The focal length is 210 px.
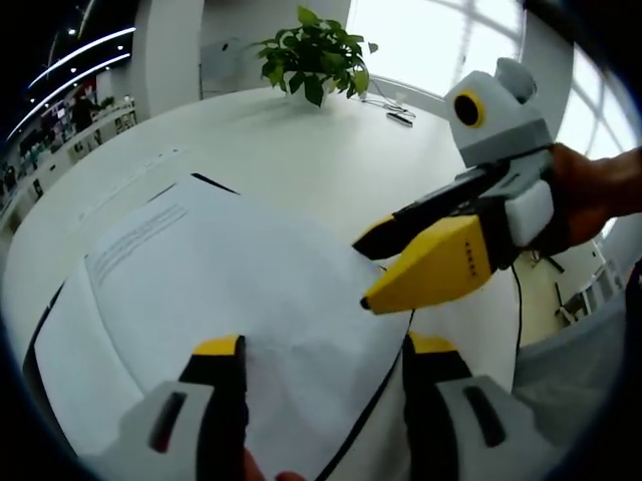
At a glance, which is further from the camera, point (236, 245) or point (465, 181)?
point (236, 245)

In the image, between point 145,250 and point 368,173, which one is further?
point 368,173

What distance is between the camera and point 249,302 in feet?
0.446

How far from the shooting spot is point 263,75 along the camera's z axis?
0.534m

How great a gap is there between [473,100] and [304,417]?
8.75 inches

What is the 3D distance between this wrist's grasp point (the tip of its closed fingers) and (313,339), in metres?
0.013

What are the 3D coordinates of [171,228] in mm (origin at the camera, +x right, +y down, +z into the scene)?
(-152, -12, 171)

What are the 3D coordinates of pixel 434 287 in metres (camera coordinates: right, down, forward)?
(0.038, 0.016, 0.064)

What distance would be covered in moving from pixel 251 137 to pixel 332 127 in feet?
0.658

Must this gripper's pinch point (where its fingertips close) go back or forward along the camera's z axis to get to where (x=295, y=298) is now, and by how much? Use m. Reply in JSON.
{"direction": "forward", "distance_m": 0.027}

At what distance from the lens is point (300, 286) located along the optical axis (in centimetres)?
15.0

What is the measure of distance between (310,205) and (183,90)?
9.447 ft

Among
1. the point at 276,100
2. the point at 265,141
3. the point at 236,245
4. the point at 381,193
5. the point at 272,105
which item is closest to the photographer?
the point at 236,245

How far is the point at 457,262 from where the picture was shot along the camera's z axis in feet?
0.202

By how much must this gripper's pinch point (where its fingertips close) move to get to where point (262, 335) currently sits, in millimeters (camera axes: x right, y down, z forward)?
(-43, 2, 6)

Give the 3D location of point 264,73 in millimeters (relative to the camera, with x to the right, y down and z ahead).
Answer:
(-199, -561, 525)

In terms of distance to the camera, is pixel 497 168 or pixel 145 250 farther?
pixel 145 250

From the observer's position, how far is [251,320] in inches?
5.00

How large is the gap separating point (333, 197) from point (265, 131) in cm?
26.4

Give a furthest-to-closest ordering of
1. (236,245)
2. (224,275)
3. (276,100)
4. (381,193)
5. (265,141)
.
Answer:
(276,100) → (265,141) → (381,193) → (236,245) → (224,275)

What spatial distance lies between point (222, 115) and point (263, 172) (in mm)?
406

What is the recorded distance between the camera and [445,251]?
0.204ft

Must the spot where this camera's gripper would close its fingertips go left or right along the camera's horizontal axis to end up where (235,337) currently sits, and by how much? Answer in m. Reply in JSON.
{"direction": "left", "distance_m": 0.050}

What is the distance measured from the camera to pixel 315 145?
35.9 cm

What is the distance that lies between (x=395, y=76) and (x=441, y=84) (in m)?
0.478

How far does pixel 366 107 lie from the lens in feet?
2.522

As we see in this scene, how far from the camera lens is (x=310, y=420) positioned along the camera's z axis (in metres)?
0.088
